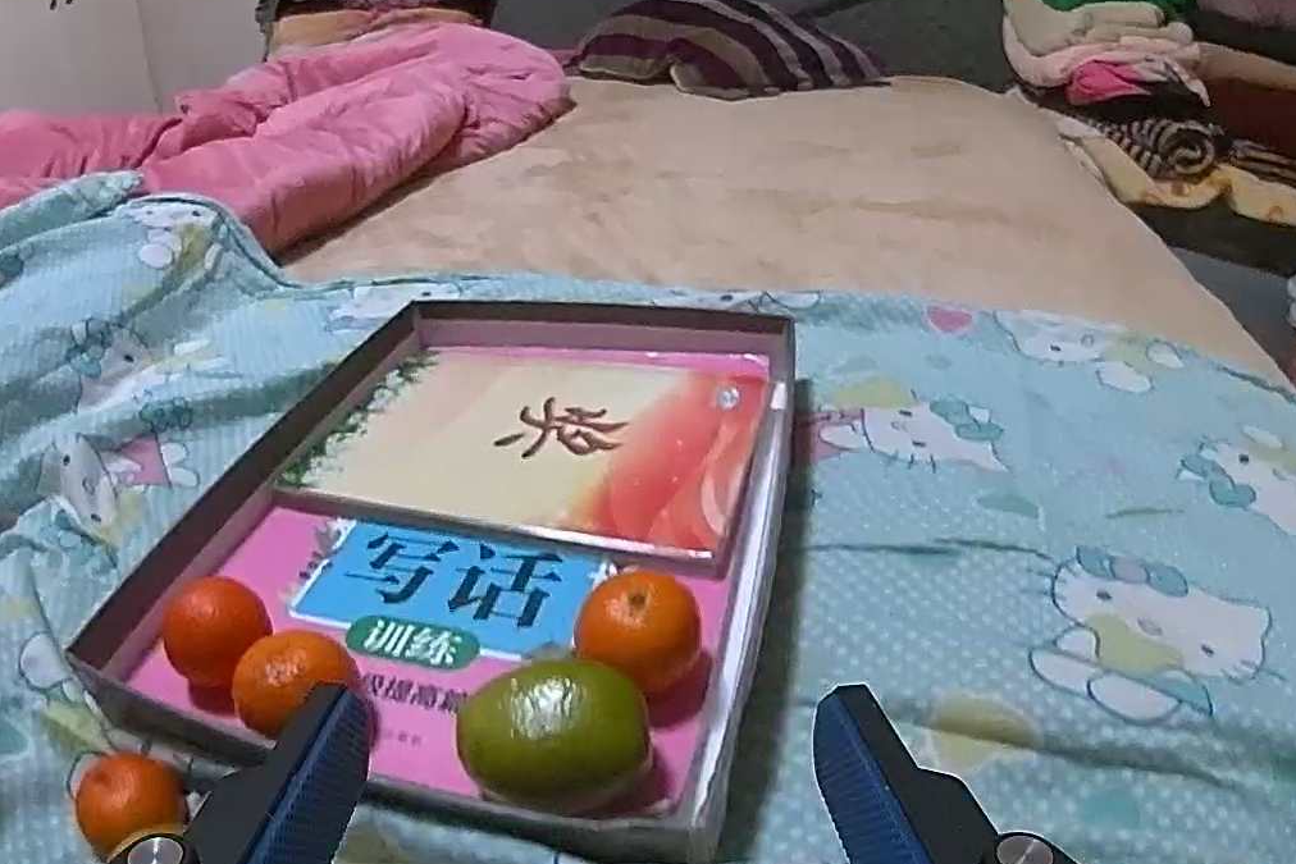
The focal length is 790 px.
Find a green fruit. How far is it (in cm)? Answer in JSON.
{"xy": [560, 731], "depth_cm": 19.5}
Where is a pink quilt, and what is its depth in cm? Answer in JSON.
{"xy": [304, 142], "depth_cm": 73.4}
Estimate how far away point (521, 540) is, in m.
0.308
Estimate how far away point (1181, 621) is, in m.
0.234
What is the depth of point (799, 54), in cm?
131.1
